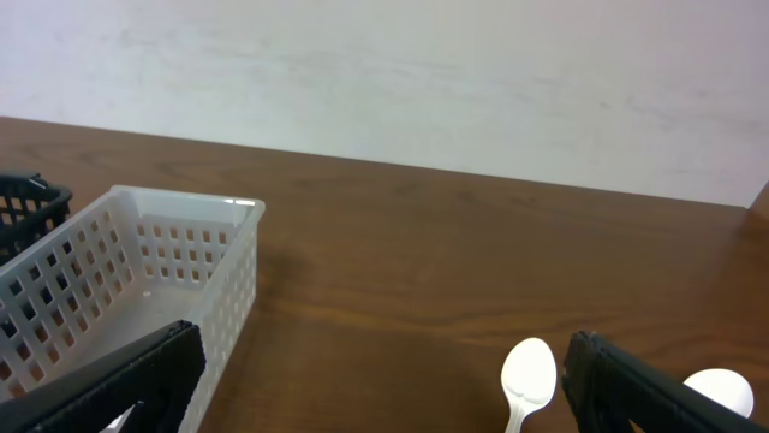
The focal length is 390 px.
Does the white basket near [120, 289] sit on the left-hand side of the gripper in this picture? Yes
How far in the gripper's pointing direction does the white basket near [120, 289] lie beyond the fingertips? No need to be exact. The along-axis distance from the fingertips to the white basket near [120, 289] works out to 8 in.
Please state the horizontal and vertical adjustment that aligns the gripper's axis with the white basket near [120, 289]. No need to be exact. The sideways and vertical offset from the gripper's axis to the white basket near [120, 289] is 9 in to the left and 5 in down.
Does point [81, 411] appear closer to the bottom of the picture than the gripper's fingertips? Yes.
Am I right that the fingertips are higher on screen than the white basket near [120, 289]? No.
